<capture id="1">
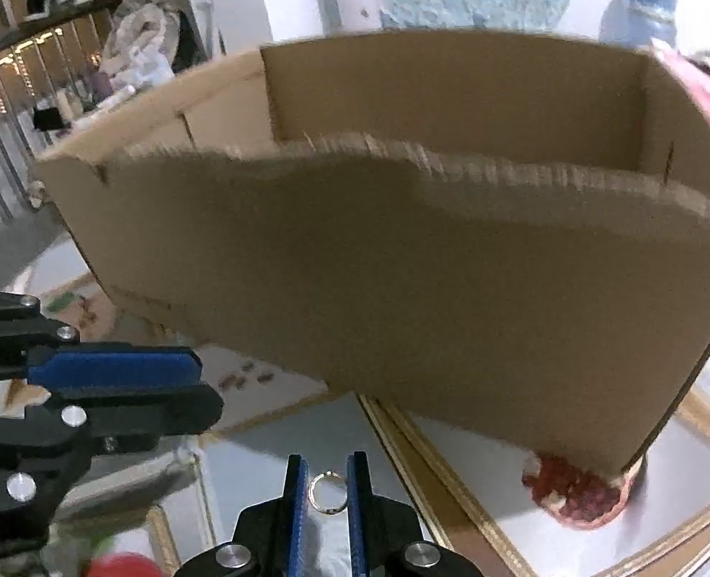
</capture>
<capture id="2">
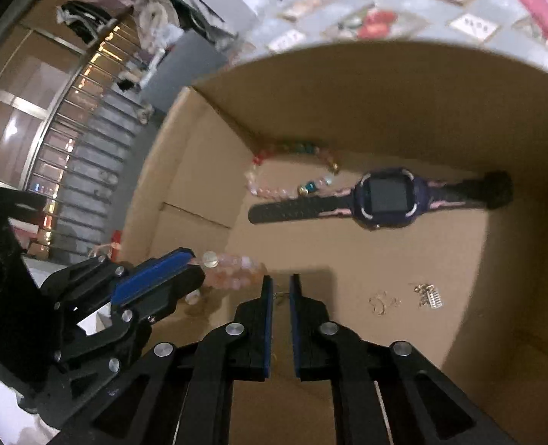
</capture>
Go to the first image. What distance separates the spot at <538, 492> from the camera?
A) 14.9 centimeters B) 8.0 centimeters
A)

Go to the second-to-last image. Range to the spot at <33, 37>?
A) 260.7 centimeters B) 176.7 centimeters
B)

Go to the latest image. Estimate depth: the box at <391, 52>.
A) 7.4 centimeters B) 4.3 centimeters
A)

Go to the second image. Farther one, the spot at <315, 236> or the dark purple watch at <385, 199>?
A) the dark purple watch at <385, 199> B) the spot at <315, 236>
B)

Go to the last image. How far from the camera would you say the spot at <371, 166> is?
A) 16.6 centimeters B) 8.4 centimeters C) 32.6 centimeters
A)

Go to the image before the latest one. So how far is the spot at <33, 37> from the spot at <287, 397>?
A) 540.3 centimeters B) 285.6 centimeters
B)

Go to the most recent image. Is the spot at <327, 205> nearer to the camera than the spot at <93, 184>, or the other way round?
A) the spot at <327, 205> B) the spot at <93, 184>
A)

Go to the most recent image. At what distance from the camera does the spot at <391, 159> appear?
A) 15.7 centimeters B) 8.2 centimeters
A)

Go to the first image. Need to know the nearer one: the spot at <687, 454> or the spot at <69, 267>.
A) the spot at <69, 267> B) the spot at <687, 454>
B)

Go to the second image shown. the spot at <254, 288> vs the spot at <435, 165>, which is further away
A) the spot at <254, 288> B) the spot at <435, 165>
A)

